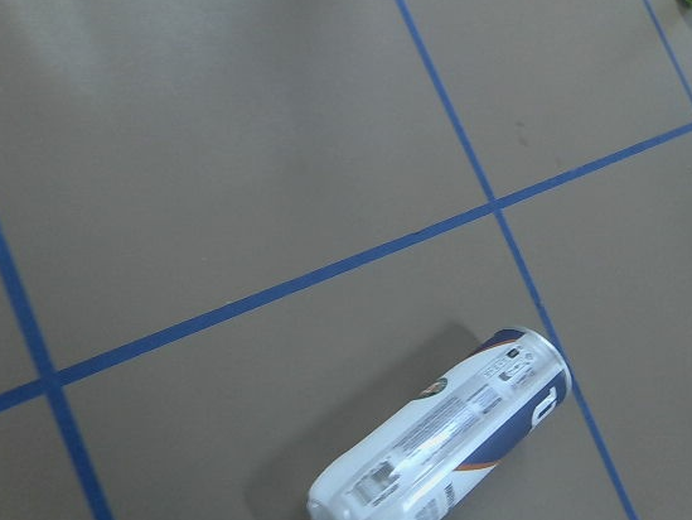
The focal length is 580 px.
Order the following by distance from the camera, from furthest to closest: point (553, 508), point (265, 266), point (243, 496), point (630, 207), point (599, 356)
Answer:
point (630, 207) → point (599, 356) → point (553, 508) → point (265, 266) → point (243, 496)

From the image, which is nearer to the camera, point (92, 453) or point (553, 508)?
point (92, 453)

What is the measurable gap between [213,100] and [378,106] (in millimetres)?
152

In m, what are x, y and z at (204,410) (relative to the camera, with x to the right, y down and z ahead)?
(-0.097, 0.104, 0.404)

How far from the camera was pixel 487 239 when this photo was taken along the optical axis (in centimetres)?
55.0

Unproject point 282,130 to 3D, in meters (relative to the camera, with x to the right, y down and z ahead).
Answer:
(-0.052, -0.107, 0.486)

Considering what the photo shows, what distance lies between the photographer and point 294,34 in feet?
1.692

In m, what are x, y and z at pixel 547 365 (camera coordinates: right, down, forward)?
(0.151, 0.079, 0.436)

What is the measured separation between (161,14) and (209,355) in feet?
0.889

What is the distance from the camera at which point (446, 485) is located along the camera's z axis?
0.378 metres

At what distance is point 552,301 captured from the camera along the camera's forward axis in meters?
0.566

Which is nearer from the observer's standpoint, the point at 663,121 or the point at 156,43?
the point at 156,43

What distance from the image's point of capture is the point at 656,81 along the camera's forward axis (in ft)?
2.407

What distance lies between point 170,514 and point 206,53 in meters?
0.344

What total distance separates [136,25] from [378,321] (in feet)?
0.979

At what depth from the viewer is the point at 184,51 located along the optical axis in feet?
1.532

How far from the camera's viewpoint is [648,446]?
56.9 cm

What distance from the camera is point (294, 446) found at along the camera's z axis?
1.390ft

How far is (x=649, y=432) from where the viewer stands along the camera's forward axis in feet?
1.887

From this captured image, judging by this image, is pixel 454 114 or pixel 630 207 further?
pixel 630 207

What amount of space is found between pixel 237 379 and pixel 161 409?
5.5 cm

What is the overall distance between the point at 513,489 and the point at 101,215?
0.394 meters

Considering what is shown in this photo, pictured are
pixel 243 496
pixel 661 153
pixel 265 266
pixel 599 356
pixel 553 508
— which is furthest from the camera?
pixel 661 153
